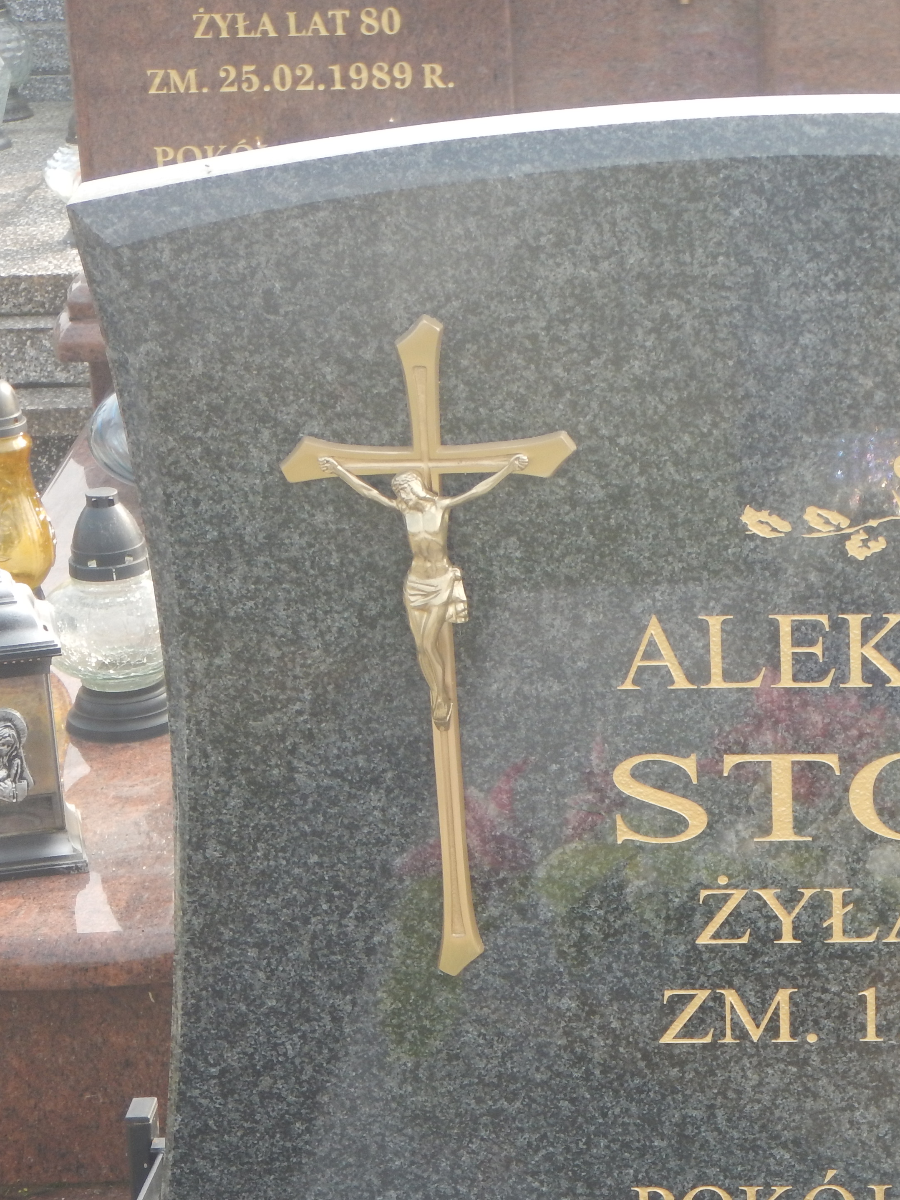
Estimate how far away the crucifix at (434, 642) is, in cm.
182.0
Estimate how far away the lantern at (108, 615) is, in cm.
349.1
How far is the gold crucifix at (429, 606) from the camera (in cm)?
182.0
